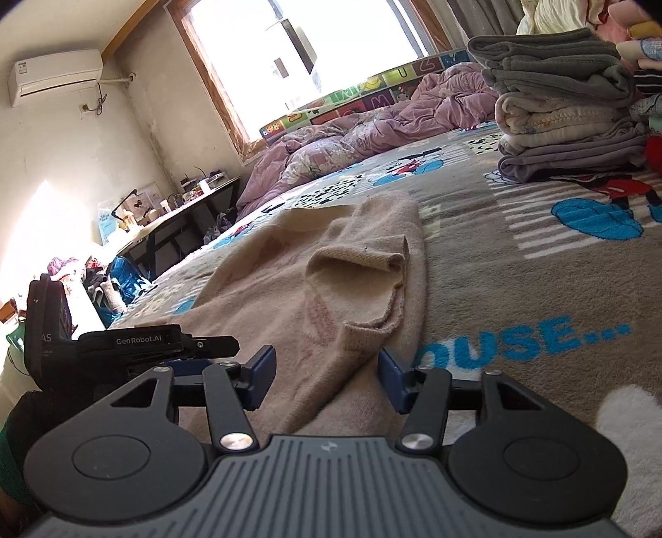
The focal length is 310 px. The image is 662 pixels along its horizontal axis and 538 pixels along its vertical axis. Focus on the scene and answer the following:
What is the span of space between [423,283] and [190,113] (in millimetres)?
2343

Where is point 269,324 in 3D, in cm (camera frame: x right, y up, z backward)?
(-5.9, -4.6, -31.2)

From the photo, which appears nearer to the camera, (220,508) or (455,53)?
(220,508)

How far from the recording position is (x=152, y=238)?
1.40m

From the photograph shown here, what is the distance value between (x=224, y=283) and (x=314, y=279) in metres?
0.23

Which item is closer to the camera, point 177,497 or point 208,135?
point 177,497

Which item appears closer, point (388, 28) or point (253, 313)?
point (253, 313)

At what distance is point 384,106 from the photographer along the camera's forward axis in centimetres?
154.2

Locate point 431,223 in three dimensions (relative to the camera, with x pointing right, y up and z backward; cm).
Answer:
(13.7, 7.3, -38.3)

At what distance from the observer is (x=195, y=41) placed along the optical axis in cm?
159.9

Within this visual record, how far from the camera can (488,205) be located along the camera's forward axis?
351 millimetres

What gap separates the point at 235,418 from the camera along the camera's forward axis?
2.57 inches

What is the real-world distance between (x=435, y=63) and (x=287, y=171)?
3.444 ft

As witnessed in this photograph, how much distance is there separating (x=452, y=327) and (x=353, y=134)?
4.814 feet

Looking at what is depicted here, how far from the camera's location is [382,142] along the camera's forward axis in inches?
52.55

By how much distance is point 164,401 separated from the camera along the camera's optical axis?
0.219 ft

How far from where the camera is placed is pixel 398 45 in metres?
1.42

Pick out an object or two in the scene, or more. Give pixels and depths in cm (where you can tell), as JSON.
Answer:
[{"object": "garment", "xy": [290, 290], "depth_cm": 36.4}, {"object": "window", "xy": [315, 54]}, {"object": "desk", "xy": [178, 215], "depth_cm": 162.9}]
